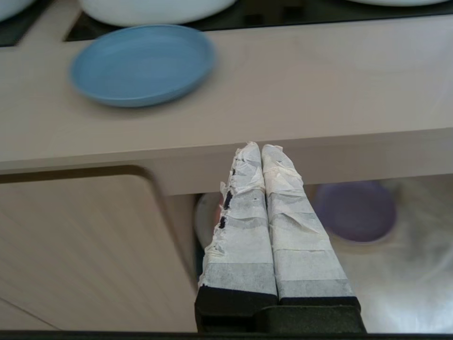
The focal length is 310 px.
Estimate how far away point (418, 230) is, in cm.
71.6
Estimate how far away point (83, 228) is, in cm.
43.9
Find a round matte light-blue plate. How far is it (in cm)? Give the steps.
Pixel: (145, 64)
Endpoints: (71, 78), (214, 54)
Size in pixels = sqrt((214 - 71)**2 + (78 - 54)**2) = 145 px
Physical size ~ 19.0 cm
Depth = focal length * physical size / size in pixels = 310 * 19.0 / 145 = 40.6 cm
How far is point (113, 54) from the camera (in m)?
0.46
